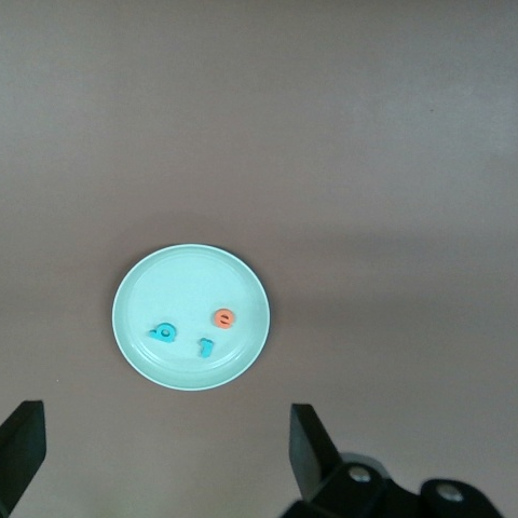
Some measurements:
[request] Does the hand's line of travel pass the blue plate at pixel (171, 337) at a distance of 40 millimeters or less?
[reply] no
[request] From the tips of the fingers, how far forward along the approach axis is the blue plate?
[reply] 378 millimeters
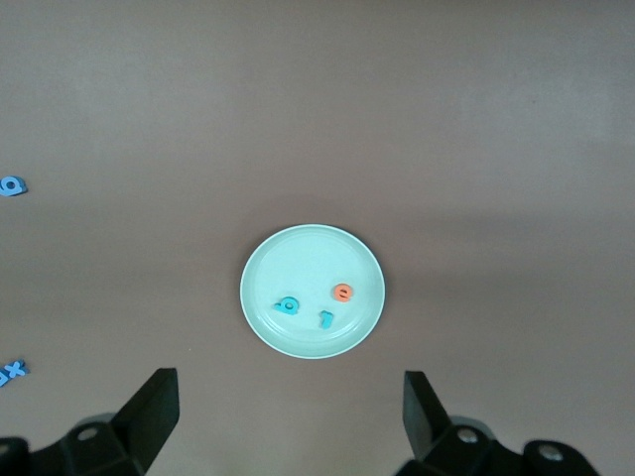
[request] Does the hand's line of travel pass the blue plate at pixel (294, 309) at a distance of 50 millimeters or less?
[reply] no
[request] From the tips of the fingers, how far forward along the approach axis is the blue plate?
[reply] 377 millimeters
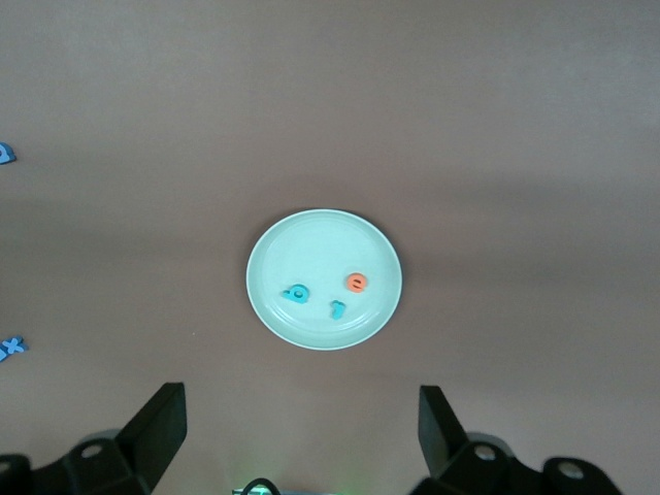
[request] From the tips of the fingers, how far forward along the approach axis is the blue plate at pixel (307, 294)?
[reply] 368 millimeters
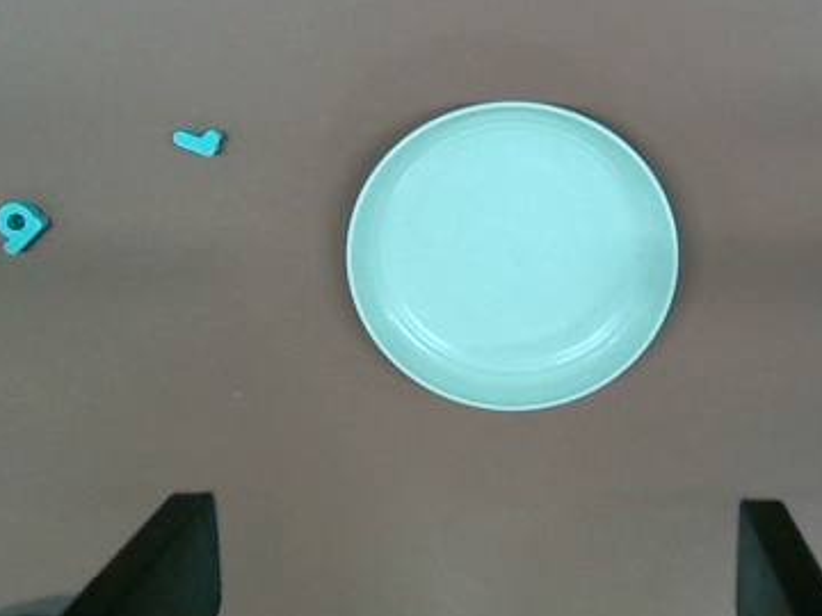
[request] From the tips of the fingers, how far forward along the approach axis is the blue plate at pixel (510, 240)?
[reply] 384 millimeters
